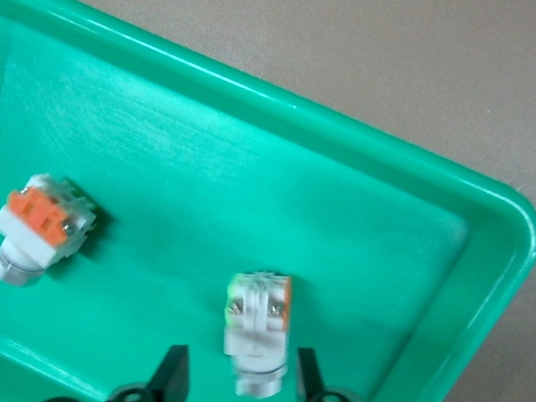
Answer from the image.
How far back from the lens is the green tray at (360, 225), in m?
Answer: 0.204 m
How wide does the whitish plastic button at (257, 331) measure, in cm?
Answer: 3.3 cm
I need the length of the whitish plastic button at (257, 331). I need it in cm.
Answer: 6.7 cm
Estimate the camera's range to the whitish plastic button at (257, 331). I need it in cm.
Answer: 19.3 cm
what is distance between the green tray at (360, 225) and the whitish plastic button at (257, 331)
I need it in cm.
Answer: 7.8 cm
